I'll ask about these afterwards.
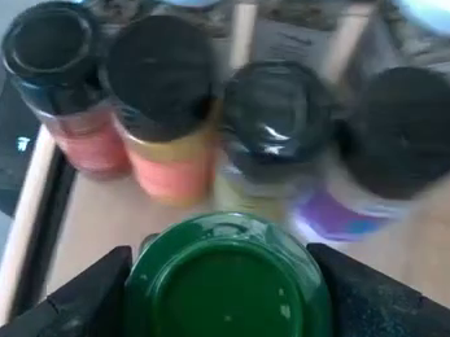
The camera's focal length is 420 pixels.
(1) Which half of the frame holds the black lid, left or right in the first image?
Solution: left
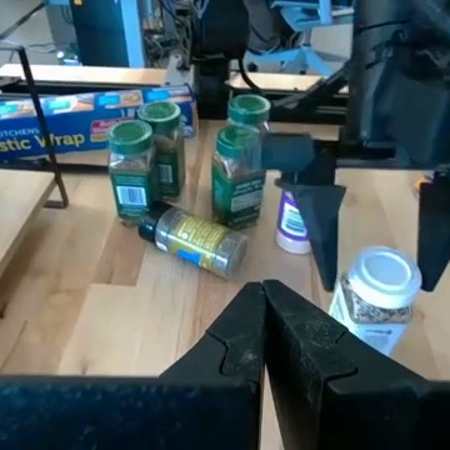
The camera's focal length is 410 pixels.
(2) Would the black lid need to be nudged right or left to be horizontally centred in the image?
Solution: right
